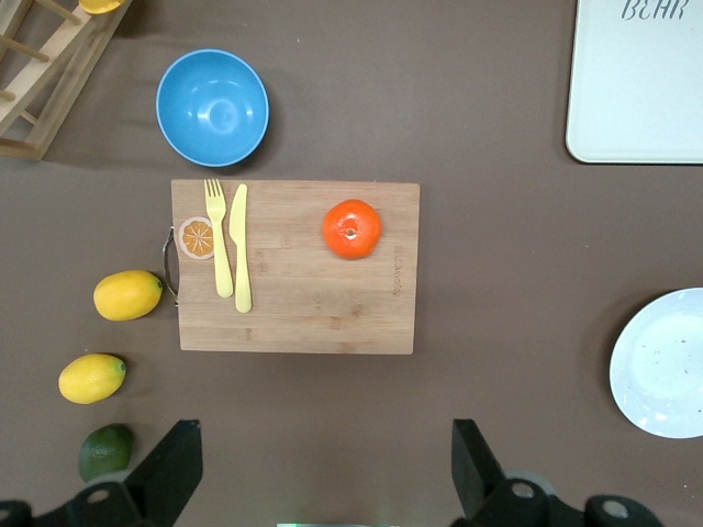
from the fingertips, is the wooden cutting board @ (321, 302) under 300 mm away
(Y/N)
N
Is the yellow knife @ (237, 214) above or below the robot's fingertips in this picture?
above
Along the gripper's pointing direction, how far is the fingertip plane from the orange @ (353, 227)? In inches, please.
14.2 in
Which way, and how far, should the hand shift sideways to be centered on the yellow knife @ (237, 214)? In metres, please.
left by 0.145 m
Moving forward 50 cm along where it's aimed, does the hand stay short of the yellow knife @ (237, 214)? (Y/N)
N
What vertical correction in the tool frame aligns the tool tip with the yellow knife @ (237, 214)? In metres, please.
up by 0.098 m
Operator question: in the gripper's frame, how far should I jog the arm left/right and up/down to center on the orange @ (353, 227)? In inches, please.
right by 0.3 in; up by 3.1 in
